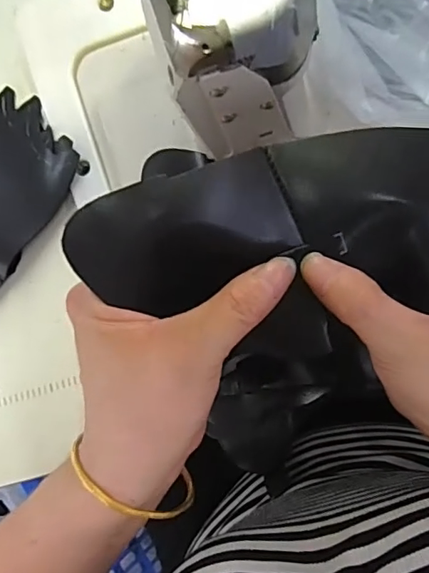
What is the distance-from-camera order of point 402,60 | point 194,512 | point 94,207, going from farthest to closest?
point 194,512, point 402,60, point 94,207

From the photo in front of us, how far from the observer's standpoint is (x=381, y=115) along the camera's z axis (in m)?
0.304

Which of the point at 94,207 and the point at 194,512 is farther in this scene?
the point at 194,512

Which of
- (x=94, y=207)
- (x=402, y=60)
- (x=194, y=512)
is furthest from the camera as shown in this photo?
(x=194, y=512)

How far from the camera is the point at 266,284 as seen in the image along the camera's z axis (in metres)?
0.210

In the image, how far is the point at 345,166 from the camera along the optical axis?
0.212 m

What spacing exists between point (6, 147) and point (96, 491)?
0.310m

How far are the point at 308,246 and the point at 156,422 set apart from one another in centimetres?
9.7

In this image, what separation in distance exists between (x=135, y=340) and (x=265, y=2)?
13.7cm

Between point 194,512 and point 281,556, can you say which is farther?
point 194,512

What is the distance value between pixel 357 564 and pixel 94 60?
37.9 centimetres

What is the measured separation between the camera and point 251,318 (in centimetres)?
20.6

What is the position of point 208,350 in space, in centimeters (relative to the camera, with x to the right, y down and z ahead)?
(-0.1, 2.7, 20.0)

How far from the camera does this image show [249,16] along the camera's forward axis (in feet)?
0.652

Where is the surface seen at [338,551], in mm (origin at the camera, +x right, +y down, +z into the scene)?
(57, 121, 211)

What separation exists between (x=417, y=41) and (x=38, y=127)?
0.286m

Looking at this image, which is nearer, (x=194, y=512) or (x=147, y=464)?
(x=147, y=464)

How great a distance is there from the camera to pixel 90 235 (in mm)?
201

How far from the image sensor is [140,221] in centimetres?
20.4

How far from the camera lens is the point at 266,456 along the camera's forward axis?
341 millimetres

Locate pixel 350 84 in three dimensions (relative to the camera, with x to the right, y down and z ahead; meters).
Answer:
(0.080, -0.115, 0.292)

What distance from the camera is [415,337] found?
0.655 feet

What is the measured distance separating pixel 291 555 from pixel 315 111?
0.271 m
